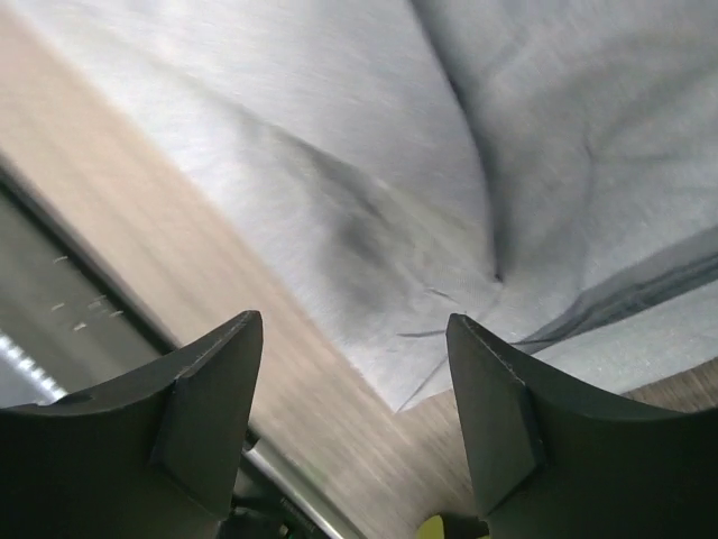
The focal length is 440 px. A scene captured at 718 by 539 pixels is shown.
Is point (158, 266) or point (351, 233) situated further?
point (158, 266)

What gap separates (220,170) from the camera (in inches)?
7.71

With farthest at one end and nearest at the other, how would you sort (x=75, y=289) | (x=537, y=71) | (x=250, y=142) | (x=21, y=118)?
(x=75, y=289) → (x=21, y=118) → (x=250, y=142) → (x=537, y=71)

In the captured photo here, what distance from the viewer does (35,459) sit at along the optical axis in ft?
0.17

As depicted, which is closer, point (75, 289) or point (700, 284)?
point (700, 284)

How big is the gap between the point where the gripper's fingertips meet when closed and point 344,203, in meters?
0.06

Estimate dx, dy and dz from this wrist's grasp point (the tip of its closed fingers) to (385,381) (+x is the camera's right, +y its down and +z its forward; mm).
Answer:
(16, 40, 79)

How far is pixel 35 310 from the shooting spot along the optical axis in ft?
0.95

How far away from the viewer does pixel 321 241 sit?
19.8 centimetres

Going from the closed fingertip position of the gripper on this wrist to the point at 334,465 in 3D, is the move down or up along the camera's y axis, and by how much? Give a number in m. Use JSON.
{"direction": "down", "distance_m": 0.105}

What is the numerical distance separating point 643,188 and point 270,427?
23.5 centimetres

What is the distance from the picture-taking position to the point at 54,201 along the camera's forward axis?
241mm

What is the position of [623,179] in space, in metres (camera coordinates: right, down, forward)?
(0.091, -0.031, 0.152)

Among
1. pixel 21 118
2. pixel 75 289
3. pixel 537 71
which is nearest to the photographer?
pixel 537 71

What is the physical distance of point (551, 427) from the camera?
0.07 metres

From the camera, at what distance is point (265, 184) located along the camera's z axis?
0.632ft

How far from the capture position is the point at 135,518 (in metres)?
0.07

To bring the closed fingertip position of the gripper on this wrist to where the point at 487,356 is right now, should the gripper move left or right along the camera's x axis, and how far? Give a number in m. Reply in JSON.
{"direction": "right", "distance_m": 0.033}

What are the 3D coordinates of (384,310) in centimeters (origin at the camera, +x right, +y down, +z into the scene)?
(1.1, 1.9, 20.6)

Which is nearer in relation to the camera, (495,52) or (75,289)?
(495,52)

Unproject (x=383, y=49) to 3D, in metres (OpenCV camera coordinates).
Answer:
(0.008, -0.076, 0.152)

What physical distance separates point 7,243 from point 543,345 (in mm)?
309

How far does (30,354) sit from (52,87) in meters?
0.21

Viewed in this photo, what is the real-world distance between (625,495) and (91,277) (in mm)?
285

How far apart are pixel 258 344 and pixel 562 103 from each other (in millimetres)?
130

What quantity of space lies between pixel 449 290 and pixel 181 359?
4.83 inches

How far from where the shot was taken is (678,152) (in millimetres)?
143
